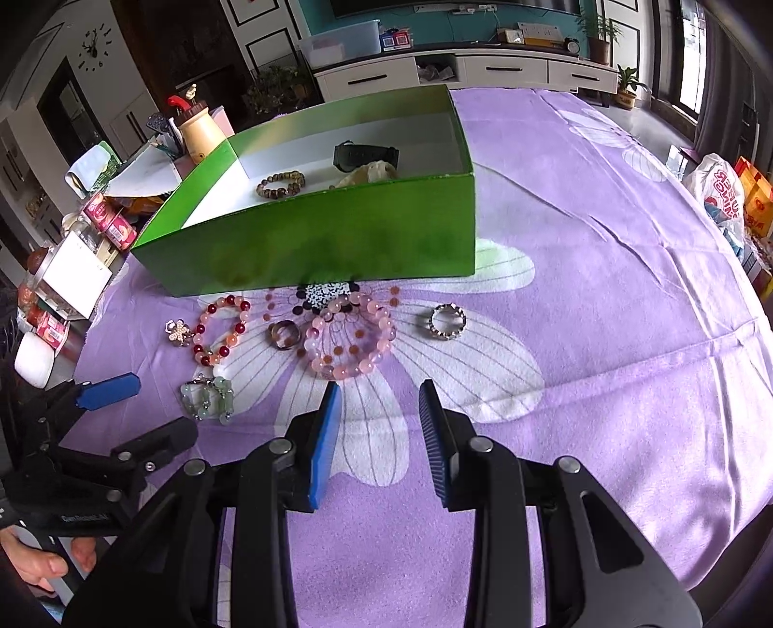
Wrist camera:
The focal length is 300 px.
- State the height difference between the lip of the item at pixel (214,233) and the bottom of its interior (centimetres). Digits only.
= 7
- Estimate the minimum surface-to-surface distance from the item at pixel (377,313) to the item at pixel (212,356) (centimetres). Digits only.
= 5
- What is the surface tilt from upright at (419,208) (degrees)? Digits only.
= 1
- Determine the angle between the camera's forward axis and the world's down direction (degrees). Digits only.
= 36
